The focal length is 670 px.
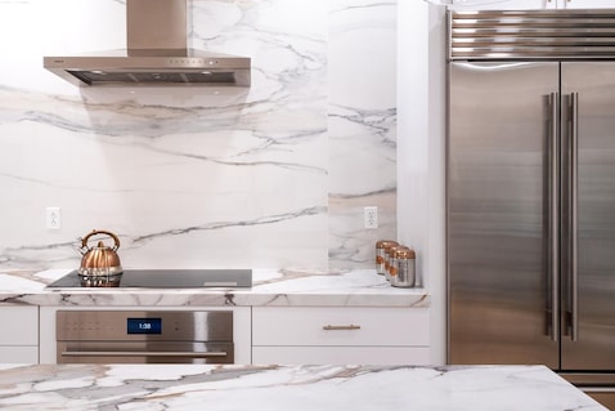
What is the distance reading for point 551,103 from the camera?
262cm

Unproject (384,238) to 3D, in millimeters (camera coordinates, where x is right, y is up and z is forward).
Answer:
(376, -164, 3275)

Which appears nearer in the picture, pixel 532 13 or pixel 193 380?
pixel 193 380

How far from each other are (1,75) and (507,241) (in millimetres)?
2466

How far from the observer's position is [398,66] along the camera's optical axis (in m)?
3.21

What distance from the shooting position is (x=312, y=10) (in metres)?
3.24

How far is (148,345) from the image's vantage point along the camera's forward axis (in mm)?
2627

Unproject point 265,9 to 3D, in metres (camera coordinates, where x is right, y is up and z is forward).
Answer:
(-0.20, 0.95, 3.24)

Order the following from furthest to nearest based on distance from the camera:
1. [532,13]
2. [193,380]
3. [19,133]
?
[19,133] → [532,13] → [193,380]

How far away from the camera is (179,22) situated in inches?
116

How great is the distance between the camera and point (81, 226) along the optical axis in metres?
3.27

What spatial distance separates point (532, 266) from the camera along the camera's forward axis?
2637 millimetres

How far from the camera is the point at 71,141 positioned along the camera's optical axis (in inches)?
128

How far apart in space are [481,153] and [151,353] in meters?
1.52

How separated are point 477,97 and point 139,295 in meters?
1.54

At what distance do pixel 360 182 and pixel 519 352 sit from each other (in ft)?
3.57

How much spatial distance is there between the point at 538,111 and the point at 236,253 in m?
1.55

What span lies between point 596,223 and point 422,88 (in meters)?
0.87

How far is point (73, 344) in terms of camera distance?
261 cm

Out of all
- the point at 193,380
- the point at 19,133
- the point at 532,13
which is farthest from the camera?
the point at 19,133

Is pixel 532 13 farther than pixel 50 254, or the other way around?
pixel 50 254

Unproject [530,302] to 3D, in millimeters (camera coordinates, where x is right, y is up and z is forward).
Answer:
(886, -383, 2646)

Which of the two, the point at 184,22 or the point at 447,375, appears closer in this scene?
the point at 447,375
